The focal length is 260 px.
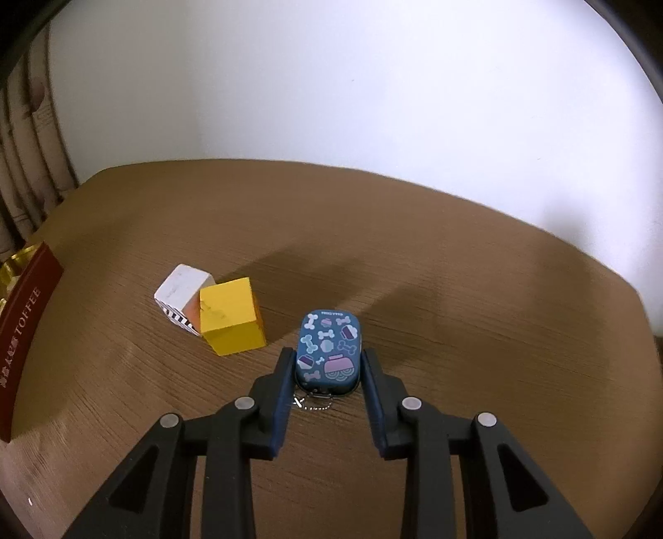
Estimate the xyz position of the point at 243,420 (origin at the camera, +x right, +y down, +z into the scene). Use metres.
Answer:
(-0.027, 0.041, 0.067)

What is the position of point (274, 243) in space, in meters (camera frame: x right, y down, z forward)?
(-0.047, -0.033, 0.205)

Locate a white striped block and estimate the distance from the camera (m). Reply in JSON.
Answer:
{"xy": [182, 286], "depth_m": 0.133}

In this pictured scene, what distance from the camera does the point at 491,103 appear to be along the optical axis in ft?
0.576

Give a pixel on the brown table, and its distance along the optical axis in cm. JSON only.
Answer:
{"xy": [456, 310], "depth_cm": 16.7}

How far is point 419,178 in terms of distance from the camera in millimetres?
273

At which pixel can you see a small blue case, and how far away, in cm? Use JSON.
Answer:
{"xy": [330, 353], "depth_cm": 10.2}

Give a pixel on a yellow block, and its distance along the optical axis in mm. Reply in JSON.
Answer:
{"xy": [228, 310], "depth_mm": 128}

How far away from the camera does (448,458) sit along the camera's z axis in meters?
0.050

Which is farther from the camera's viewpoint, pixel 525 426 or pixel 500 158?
pixel 500 158

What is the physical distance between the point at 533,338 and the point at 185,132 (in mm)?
497

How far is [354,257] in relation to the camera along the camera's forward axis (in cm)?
19.6

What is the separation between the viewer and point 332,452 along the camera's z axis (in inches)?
4.36

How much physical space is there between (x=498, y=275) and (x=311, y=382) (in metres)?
0.184

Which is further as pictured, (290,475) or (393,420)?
(290,475)

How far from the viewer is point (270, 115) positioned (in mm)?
262

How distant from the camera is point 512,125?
0.182 metres

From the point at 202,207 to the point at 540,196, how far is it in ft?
1.300

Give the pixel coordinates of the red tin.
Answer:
(24, 331)

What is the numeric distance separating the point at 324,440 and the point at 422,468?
8.0 centimetres

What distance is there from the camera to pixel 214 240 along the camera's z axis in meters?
0.207

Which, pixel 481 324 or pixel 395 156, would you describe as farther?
pixel 395 156
